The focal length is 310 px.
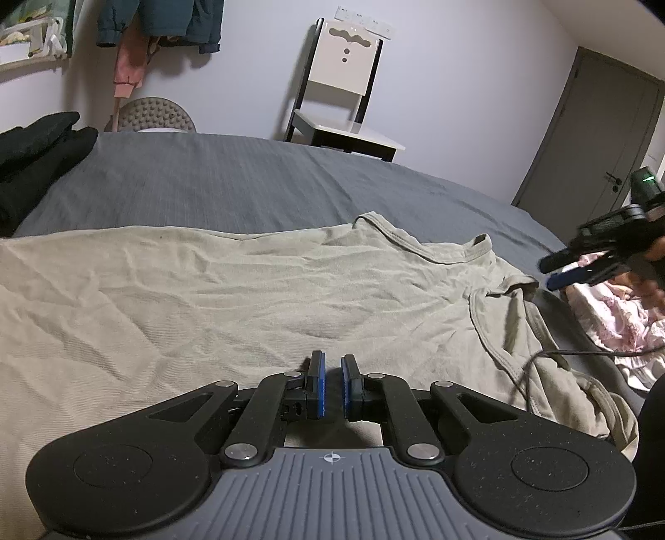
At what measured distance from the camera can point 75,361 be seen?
0.10 m

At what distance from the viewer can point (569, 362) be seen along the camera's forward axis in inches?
8.98

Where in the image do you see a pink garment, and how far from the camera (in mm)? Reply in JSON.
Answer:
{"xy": [129, 66], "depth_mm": 731}

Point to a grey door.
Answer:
(594,136)

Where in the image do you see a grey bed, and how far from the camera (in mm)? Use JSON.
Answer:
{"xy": [248, 179], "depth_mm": 313}

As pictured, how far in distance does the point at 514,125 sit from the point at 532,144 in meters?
0.36

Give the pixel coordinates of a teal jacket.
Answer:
[166, 21]

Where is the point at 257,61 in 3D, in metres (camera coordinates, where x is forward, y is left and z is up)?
(1.161, 0.366, 1.096)

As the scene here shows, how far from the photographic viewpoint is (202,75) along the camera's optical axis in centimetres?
111.6

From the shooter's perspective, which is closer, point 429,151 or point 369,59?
point 369,59

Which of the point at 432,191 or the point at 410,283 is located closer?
the point at 410,283

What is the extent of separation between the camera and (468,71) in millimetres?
1494

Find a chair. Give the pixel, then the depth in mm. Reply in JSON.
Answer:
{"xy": [345, 92], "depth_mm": 1380}

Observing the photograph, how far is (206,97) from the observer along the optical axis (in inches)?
47.47

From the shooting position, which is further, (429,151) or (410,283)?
(429,151)

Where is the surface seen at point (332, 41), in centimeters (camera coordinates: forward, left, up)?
(115.2, 0.8, 120.5)

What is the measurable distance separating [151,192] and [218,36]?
50.20 inches

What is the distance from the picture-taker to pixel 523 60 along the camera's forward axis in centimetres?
149.6

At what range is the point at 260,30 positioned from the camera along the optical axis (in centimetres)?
104.9

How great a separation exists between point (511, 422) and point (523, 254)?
0.44 metres

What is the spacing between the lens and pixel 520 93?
5.559ft

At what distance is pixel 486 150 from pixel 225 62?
6.162 ft

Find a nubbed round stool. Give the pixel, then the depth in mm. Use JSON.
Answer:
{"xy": [155, 114], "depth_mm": 1104}
